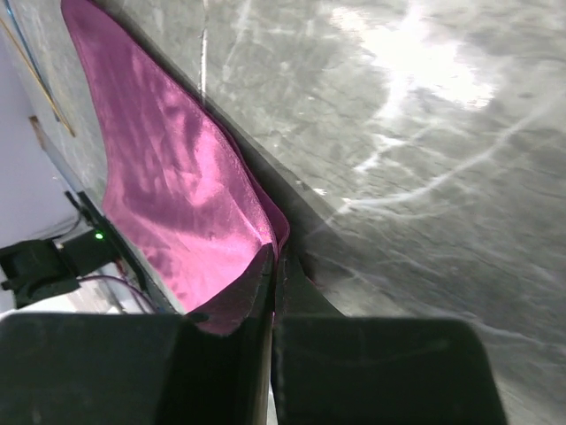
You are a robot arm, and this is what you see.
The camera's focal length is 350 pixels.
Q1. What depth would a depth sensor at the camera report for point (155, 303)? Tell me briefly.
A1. Estimated at 536 mm.

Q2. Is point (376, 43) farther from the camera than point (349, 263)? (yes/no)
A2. no

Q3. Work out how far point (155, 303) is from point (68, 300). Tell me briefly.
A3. Just about 766 mm.

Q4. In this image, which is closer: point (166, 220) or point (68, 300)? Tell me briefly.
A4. I'd say point (166, 220).

